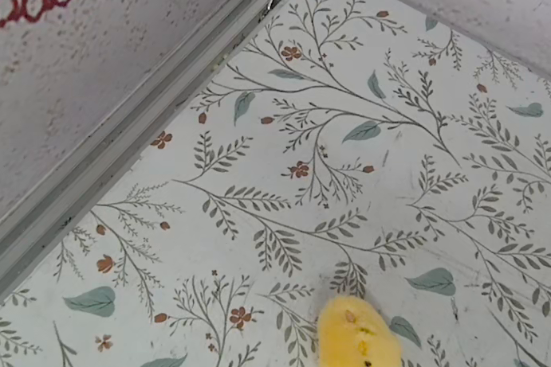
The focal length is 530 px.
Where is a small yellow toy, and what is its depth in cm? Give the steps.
Location: (359, 347)
Edge pixels: (318, 355), (401, 355)
Span in pixels = 401 − 318 = 83 px
Physical span ≈ 4.8 cm
Depth = focal length × physical span ÷ span in pixels = 530 × 4.8 ÷ 83 = 30.7 cm
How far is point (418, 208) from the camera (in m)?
0.38
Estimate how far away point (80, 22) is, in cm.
39.1
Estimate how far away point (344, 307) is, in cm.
32.2
